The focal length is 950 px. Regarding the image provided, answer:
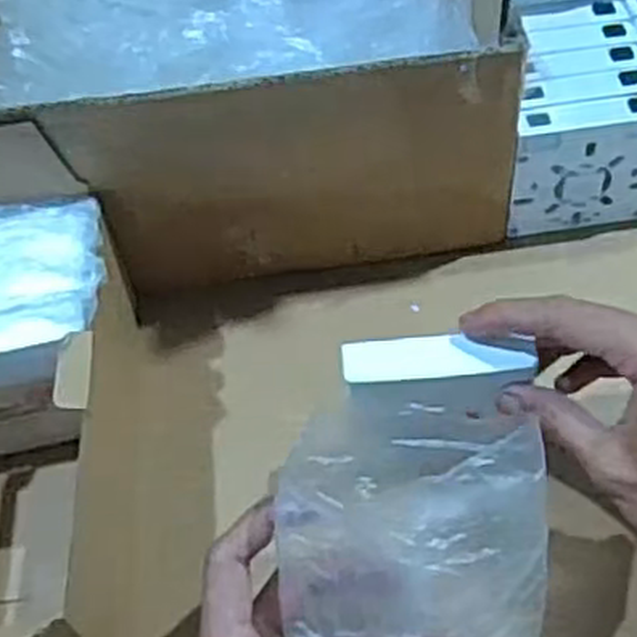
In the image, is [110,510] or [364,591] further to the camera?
[110,510]

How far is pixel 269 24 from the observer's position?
560 mm

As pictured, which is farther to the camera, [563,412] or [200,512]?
[200,512]

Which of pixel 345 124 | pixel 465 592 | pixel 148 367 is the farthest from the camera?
pixel 148 367

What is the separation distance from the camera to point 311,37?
55.8 centimetres

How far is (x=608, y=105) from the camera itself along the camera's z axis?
0.509 meters

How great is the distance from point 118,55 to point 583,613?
0.363 meters

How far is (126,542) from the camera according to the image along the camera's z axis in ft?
1.567

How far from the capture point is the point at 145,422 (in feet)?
1.683

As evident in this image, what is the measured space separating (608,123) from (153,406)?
0.290 m

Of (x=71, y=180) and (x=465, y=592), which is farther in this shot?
(x=71, y=180)

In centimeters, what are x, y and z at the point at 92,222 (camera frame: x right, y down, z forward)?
(-11.0, -4.7, 46.9)

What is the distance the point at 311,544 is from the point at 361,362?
3.22 inches

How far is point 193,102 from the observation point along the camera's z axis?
1.478ft

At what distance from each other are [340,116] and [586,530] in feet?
0.765

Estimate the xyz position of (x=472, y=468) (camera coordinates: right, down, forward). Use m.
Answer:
(0.059, 0.057, 0.369)

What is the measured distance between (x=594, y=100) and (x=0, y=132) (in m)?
0.310

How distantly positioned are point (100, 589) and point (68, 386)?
0.103 metres

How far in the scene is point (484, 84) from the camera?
454mm

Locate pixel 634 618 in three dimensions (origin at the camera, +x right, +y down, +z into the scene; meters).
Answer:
(0.143, 0.135, 0.438)

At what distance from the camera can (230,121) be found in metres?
0.462

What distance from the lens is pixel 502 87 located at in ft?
1.503

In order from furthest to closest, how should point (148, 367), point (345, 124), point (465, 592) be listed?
1. point (148, 367)
2. point (345, 124)
3. point (465, 592)
